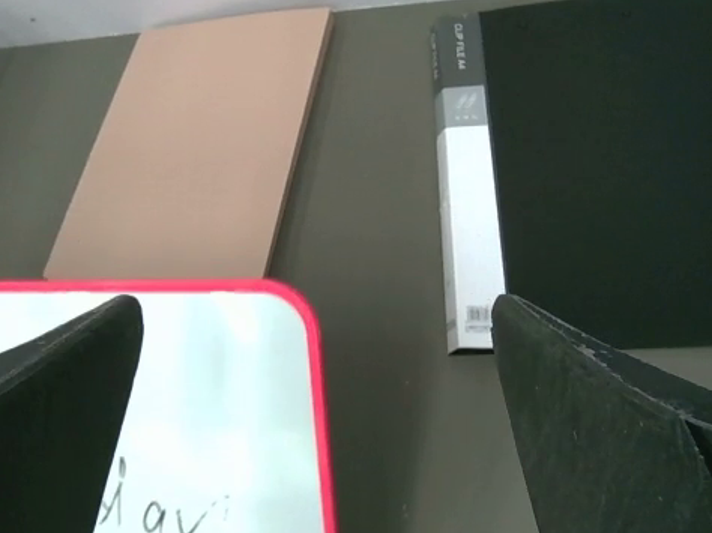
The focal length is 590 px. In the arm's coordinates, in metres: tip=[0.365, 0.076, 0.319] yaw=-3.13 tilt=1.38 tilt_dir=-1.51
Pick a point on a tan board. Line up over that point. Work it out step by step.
Tan board: at (185, 180)
Spot straight below the gripper: (432, 460)
Error right in the image ≈ -0.205 m
Error up in the image ≈ 0.248 m
Image right, in the arm's axes = (cos(yaw), sin(yaw)) = (cos(-3.13), sin(-3.13)) = (-1.000, -0.012)
Image up, in the arm's axes = (-sin(yaw), cos(yaw)) = (0.012, -1.000)
Move = error right * image right + error up * image up = -0.205 * (-1.000, -0.012) + 0.248 * (0.012, -1.000) = (0.208, -0.246) m
Target = tip + move = (0.365, 0.076) + (0.208, -0.246) = (0.573, -0.170) m
Distance to move = sqrt(0.208^2 + (-0.246)^2) = 0.322 m
Lined up before moving (within 0.02 m)? 0.322 >= 0.02, so no
